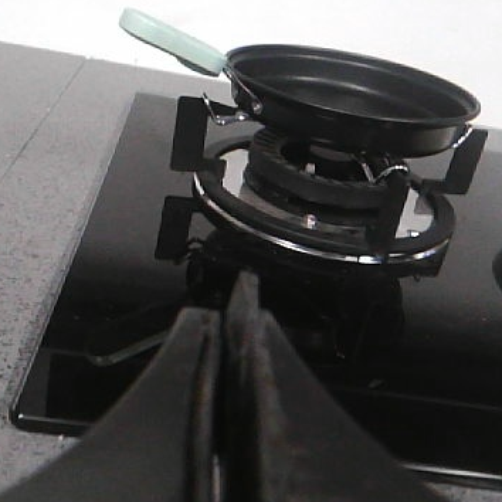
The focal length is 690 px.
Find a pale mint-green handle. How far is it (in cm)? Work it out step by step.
Pixel: (172, 41)
Endpoints: (120, 17), (222, 68)
Span in pixels = √((222 − 120)² + (68 − 17)²) = 114 px
True span ≈ 6.1 cm
Depth = focal length × true span / span in pixels = 690 × 6.1 / 114 = 36.9 cm
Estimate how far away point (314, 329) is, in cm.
34.2
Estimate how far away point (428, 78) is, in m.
0.491
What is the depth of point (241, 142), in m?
0.522
